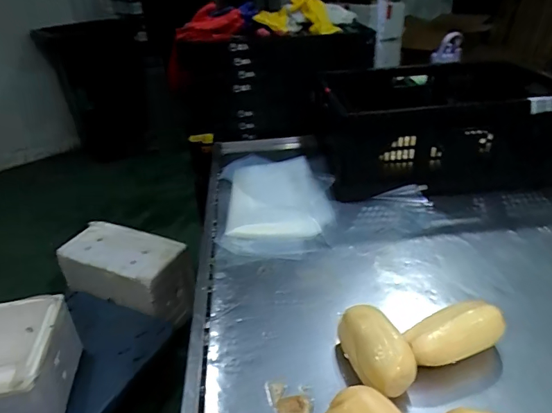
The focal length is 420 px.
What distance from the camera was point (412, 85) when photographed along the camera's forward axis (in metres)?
1.41

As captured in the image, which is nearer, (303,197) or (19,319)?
(303,197)

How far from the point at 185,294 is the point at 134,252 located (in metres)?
0.27

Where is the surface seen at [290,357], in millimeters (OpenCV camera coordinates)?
(22, 234, 648)

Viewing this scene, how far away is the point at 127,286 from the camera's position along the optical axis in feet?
5.16

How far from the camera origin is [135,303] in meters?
1.65

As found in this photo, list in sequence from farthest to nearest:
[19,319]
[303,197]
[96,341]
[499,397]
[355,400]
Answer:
1. [96,341]
2. [19,319]
3. [303,197]
4. [499,397]
5. [355,400]

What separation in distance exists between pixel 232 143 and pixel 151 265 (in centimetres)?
59.7

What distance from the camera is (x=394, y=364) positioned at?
552 millimetres

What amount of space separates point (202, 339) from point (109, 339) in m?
0.98

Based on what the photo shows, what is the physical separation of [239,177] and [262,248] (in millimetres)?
280

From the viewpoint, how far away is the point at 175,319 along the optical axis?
1675 mm

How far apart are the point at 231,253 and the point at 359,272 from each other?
26.5cm

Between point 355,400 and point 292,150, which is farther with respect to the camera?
point 292,150

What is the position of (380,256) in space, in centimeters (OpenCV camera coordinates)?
(21.2, 10.2, 85.4)

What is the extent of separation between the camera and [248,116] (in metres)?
1.36

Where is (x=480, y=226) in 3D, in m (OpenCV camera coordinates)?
(0.454, 0.044, 0.931)

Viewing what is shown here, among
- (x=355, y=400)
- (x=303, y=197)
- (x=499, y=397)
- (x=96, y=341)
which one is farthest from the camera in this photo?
(x=96, y=341)

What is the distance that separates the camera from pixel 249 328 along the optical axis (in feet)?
2.28

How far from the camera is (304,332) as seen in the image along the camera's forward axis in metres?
0.69

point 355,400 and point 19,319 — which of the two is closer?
point 355,400

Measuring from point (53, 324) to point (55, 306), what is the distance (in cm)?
6.6

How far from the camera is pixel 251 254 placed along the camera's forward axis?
877mm
